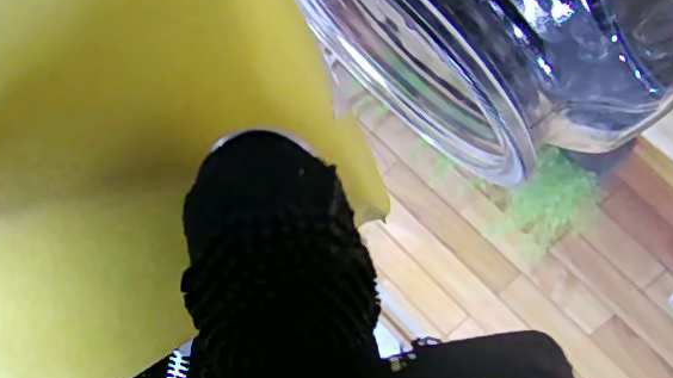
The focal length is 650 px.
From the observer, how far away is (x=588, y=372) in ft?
1.832

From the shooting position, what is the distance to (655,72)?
5.56 inches

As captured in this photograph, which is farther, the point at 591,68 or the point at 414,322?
the point at 414,322

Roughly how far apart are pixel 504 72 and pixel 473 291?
468 millimetres

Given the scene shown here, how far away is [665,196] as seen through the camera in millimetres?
592

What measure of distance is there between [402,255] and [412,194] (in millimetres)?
57

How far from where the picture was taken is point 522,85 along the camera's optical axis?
143 mm

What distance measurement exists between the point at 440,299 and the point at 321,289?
1.737 feet

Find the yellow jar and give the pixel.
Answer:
(48, 172)

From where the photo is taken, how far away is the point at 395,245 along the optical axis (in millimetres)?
610

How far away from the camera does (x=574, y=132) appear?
164 mm

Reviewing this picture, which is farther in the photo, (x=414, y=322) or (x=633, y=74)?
(x=414, y=322)

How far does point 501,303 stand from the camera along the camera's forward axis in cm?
58.1

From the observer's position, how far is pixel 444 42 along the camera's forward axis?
136 millimetres

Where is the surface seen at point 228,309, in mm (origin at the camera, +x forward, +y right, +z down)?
(72, -12, 14)

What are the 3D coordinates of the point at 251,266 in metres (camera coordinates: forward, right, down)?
(0.073, -0.010, 0.009)
